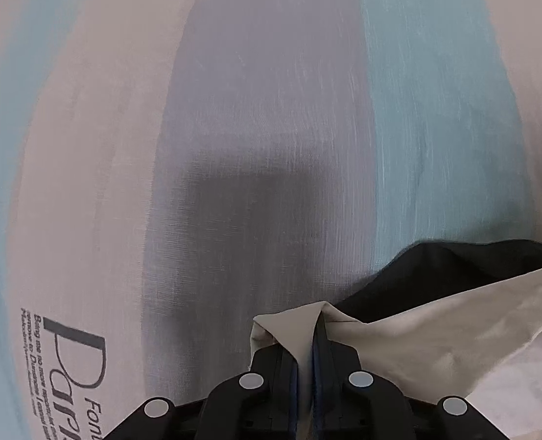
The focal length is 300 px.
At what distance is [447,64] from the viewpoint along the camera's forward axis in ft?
0.66

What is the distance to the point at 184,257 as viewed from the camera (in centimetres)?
19.0

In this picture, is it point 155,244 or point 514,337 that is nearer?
point 514,337

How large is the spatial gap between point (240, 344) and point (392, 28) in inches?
10.72

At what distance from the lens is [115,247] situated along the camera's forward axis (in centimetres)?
19.4

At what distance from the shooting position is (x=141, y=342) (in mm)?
181

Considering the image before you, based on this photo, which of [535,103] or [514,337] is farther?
[535,103]

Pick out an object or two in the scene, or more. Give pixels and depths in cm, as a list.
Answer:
- striped bed sheet [256, 102]: 20.3 cm
- beige garment [476, 322]: 11.2 cm

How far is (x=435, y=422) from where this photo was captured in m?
0.05

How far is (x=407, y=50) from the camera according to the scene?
0.20 m

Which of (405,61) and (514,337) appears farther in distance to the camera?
(405,61)

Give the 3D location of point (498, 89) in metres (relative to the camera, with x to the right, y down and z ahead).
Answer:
(0.190, -0.122, 0.190)

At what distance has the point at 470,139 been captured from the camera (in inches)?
7.50

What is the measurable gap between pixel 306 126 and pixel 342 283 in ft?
0.35

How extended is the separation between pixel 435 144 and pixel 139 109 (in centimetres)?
22.1

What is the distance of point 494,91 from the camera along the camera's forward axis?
0.19 m

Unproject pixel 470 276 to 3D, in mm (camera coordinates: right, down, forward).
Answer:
(125, 33, 159)

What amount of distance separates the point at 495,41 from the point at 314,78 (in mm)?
195
